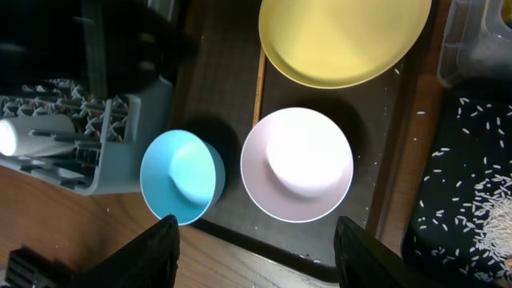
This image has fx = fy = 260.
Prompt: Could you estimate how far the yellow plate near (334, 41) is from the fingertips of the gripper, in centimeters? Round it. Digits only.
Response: 28

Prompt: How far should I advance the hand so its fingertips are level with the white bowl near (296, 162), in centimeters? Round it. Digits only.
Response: 20

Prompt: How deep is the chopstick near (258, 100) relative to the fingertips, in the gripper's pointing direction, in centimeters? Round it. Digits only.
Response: 26

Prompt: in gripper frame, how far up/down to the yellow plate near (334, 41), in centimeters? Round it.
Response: up: 5

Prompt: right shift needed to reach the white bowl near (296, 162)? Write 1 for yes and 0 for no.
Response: 1

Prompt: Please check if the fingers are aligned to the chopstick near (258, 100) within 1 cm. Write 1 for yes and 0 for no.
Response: 0

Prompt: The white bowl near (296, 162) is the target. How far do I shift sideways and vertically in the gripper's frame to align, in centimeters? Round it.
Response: right: 5 / down: 8

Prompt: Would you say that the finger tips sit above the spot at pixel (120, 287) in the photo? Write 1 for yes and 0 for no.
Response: 1

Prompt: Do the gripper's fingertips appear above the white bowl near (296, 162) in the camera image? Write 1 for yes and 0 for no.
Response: 0

